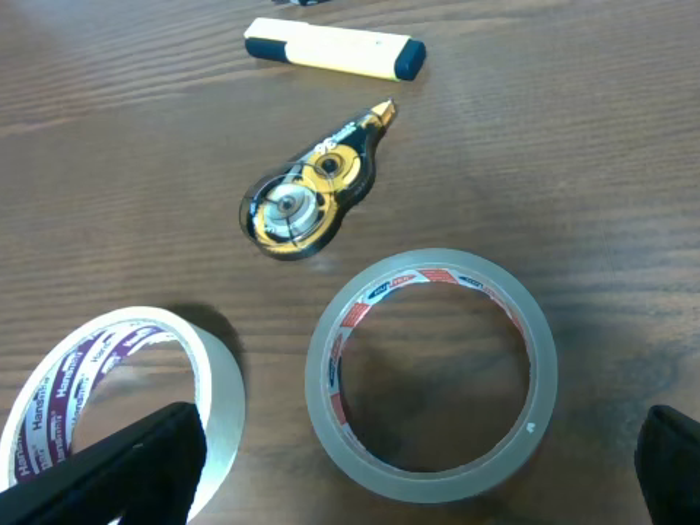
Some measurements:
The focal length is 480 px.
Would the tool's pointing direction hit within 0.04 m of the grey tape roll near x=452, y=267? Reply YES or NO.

YES

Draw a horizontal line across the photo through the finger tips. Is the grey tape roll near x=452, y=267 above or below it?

above

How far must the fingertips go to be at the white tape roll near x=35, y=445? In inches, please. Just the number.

7.3

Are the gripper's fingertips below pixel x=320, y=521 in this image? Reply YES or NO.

NO

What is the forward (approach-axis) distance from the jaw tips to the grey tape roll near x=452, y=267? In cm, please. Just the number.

10.0

